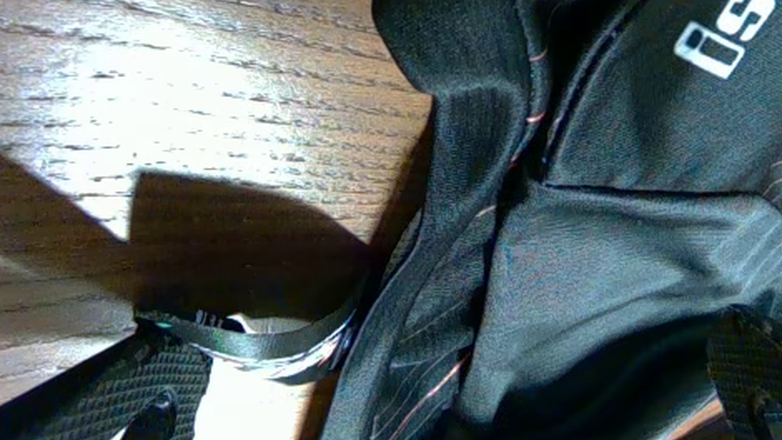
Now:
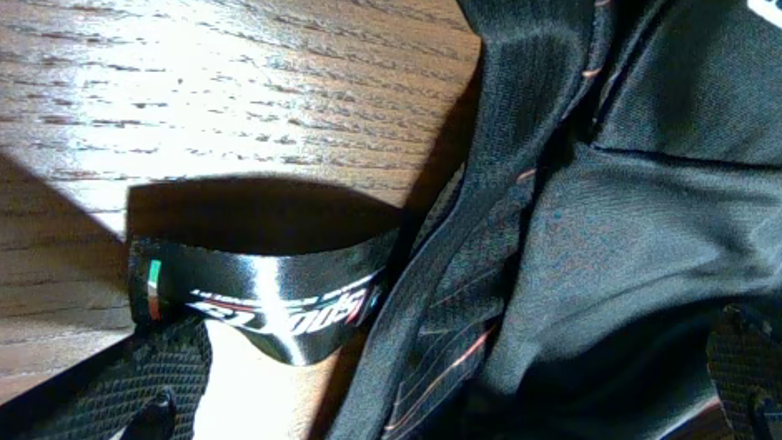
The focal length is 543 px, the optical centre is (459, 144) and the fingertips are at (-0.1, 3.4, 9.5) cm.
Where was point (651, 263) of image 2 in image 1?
[617, 288]
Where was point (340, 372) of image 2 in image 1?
[314, 414]
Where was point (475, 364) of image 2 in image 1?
[449, 394]
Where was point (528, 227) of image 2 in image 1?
[491, 260]
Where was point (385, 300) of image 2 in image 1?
[355, 340]
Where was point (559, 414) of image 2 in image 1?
[539, 439]
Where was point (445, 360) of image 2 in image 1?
[419, 392]
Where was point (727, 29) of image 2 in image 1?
[658, 73]
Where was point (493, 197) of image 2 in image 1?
[452, 235]
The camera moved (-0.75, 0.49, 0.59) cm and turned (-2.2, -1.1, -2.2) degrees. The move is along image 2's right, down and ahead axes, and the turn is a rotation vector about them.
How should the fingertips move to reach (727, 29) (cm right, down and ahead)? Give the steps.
In image 1: (658, 73)
Lens distortion: small
With the camera's turn undone = (658, 73) rotated by (2.2, 1.1, 2.2) degrees = (674, 59)
Disparity in x = 674 - 727 = -53 px
Pixels from centre = 674 - 459 = 215 px
Depth = (focal length · move right - pixels from centre · move ahead) / disparity = (543 · (-0.75) - 215 · 0.59) / (-53) = (-407.25 - 126.85) / (-53) = -534.1 / (-53) = 10.1 cm
Right of the camera = (x - centre x) · depth / focal length = (727 - 459) · 10.1 / 543 = 5.0 cm
Down from the camera = (y - centre y) · depth / focal length = (29 - 144) · 10.1 / 543 = -2.1 cm
From the fingertips = (right, down, depth) - fingertips = (5.0, -2.1, 10.1) - (-0.1, 3.4, 9.5) = (5.1, -5.5, 0.6) cm
If I closed now, would that point be between the fingertips? no
